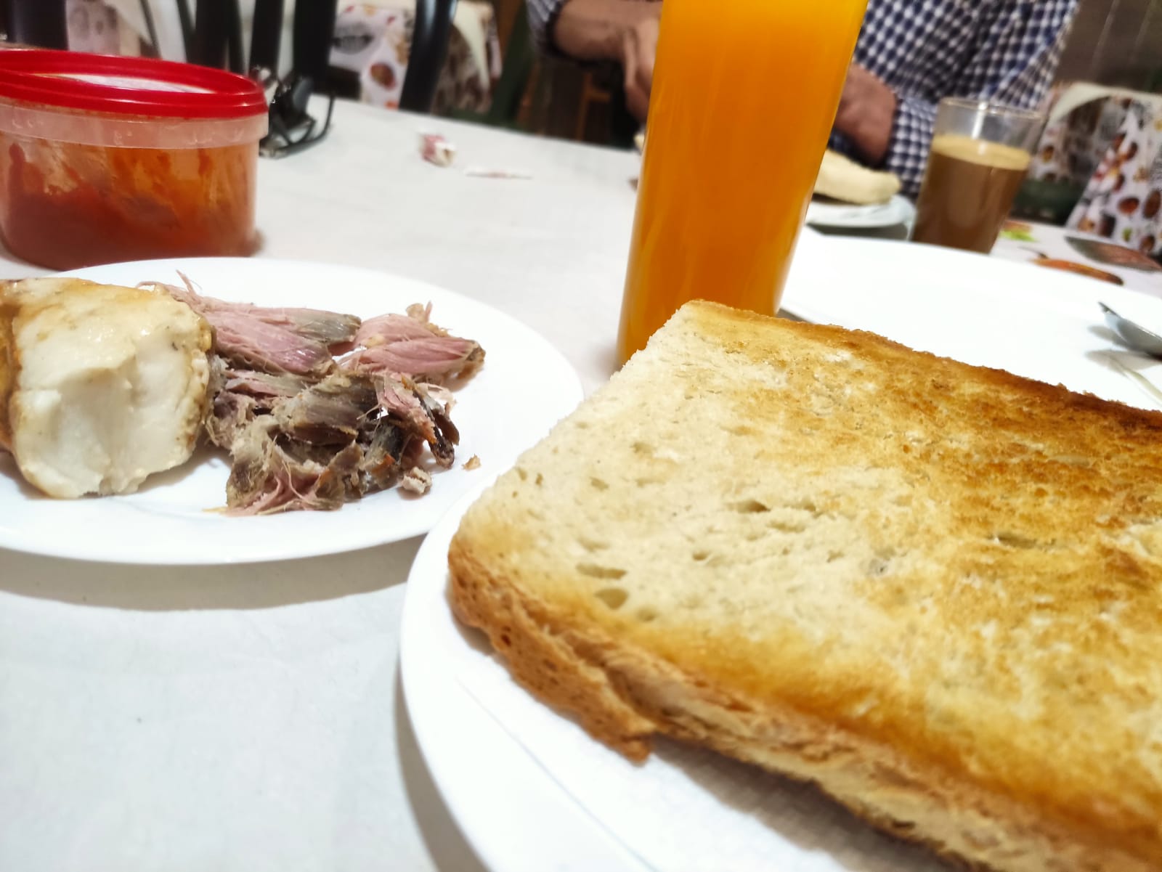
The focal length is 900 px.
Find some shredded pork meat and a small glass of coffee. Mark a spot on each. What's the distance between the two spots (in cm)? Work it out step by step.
Shredded pork meat: pixel (328, 402), depth ~ 26.9 cm
Small glass of coffee: pixel (974, 172), depth ~ 51.3 cm
Difference across the image ~ 33.0 cm
Depth difference = 51.3 - 26.9 = 24.4 cm
Distance = sqrt(difference across the image**2 + depth difference**2) = sqrt(33.0**2 + 24.4**2) = 41.0 cm
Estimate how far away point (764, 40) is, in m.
0.291
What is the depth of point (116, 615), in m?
0.235
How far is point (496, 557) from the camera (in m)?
0.220
